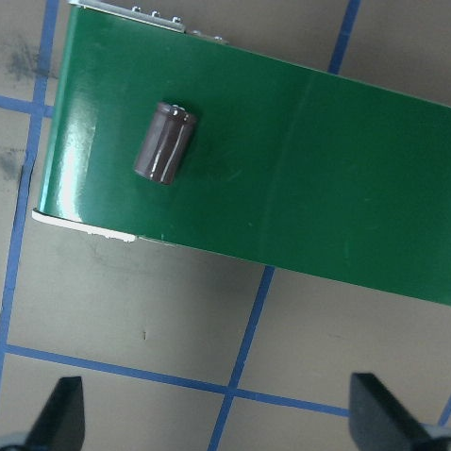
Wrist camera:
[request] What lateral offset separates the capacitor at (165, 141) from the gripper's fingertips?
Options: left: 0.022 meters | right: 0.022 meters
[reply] left: 0.022 meters
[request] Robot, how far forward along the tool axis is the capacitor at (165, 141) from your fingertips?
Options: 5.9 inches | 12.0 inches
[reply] 5.9 inches
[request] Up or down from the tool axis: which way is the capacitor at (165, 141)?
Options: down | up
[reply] up
